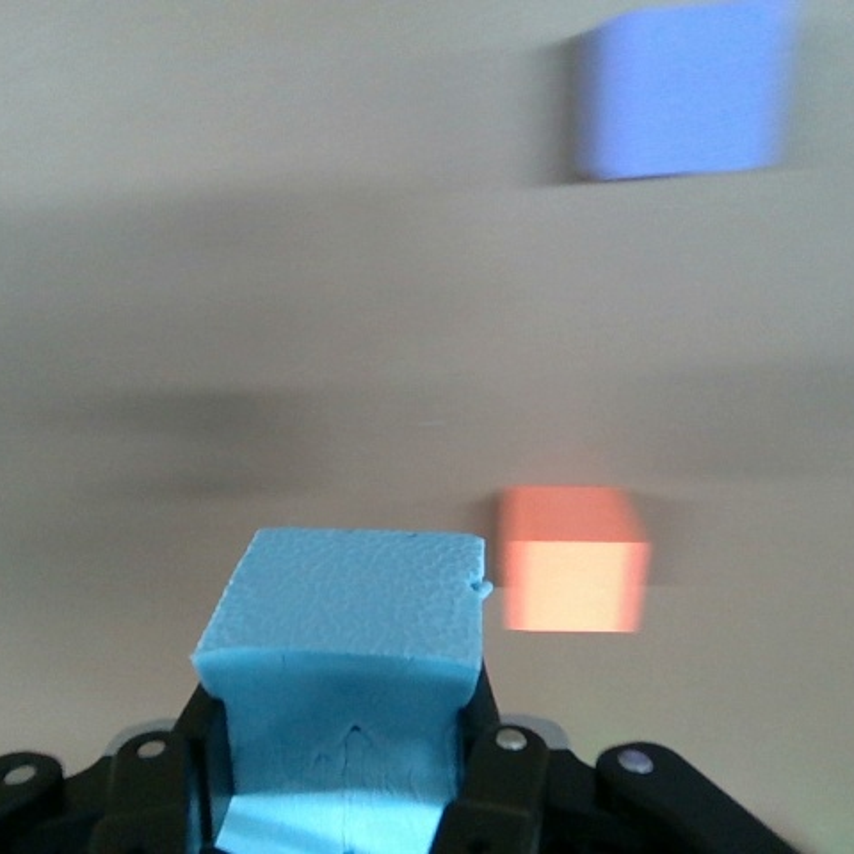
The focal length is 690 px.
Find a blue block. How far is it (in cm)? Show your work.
Location: (340, 648)
Endpoints: (206, 689), (471, 695)
Size in pixels = sqrt((471 - 206)^2 + (695 - 689)^2) = 265 px
True size: about 5.1 cm
Distance from the camera = focal length * true size / size in pixels = 690 * 5.1 / 265 = 13.3 cm
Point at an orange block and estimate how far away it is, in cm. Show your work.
Location: (573, 543)
Endpoints: (574, 486), (574, 630)
Size in pixels = 630 - 486 = 144 px
True size: about 8.2 cm
Distance from the camera = focal length * true size / size in pixels = 690 * 8.2 / 144 = 39.3 cm
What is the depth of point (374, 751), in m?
0.130
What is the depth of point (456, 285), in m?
0.361
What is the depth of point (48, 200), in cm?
35.8
